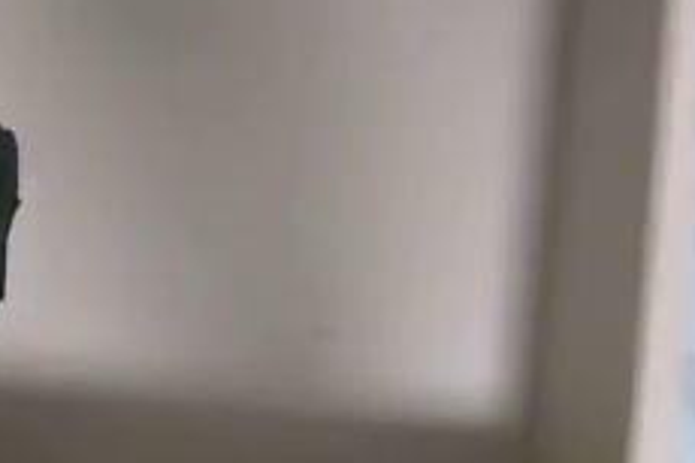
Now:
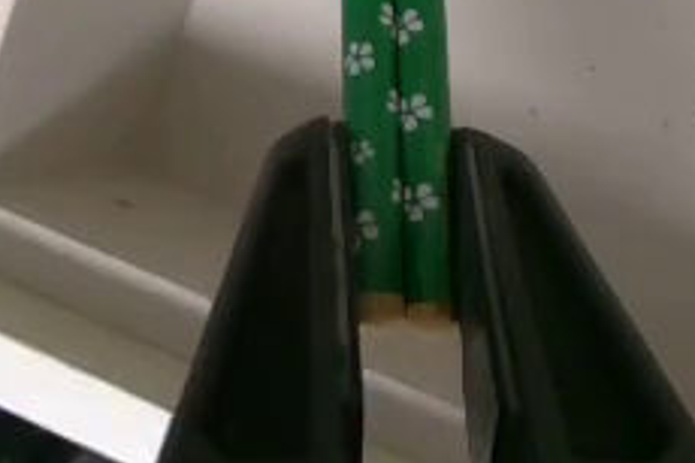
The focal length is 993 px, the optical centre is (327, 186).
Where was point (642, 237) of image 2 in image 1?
[300, 428]
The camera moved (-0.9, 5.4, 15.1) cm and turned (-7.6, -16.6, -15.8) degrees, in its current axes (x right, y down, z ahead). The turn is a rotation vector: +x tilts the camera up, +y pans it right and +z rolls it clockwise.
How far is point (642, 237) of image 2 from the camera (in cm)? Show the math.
Same point in image 1: (300, 428)
Lens distortion: small
Corrected for the turn = (300, 428) rotated by (7.6, 16.6, 15.8) degrees = (539, 321)
Parallax in x = 539 - 642 = -103 px
Pixels from centre = 539 - 327 = 212 px
Depth = (focal length * move right - pixels from centre * move ahead) / parallax = (993 * (-0.9) - 212 * 15.1) / (-103) = (-893.7 - 3201.2) / (-103) = -4094.9 / (-103) = 39.8 cm
